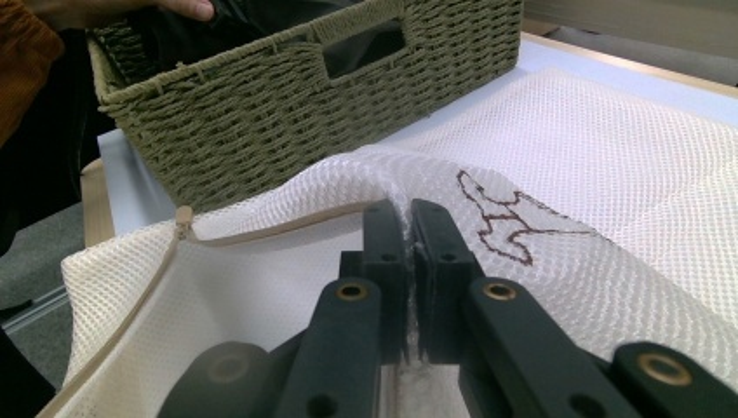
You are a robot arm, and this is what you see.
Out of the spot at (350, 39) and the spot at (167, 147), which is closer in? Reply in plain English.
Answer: That's the spot at (167, 147).
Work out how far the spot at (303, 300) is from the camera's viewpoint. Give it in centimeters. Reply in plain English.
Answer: 21.9cm or so.
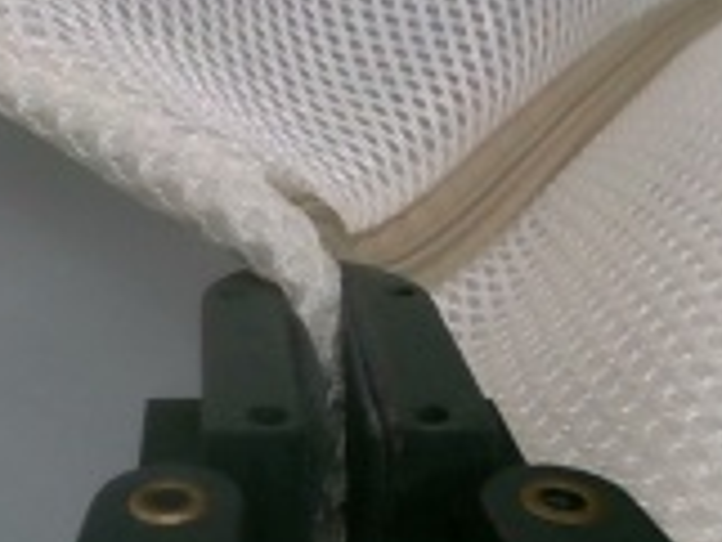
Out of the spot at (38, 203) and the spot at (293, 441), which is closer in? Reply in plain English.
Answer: That's the spot at (293, 441).
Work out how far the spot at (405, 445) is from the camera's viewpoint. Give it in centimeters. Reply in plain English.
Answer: 7.9cm or so.
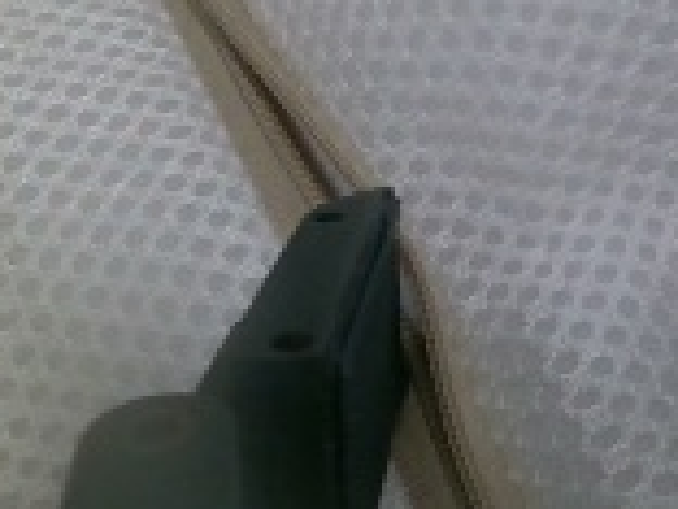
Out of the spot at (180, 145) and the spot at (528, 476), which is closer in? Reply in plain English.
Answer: That's the spot at (528, 476).
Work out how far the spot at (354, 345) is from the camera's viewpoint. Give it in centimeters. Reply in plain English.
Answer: 7.5cm or so.
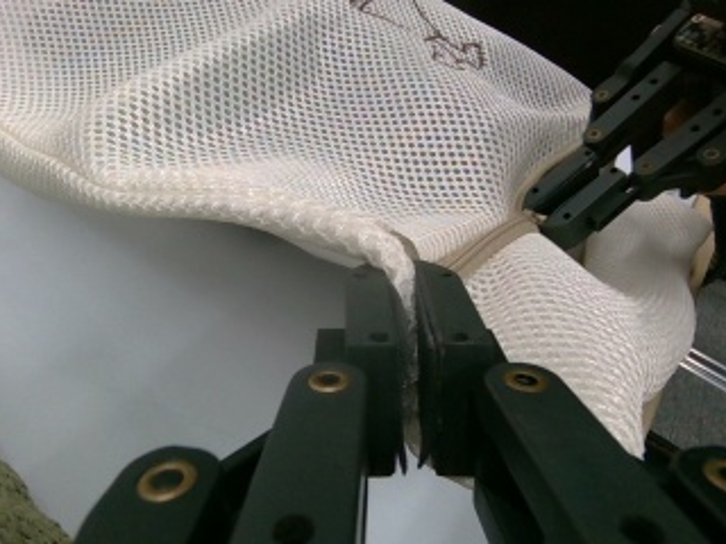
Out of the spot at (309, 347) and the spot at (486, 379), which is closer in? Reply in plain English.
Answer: That's the spot at (486, 379).
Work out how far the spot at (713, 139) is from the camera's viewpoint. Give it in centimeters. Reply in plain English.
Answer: 18.9cm or so.
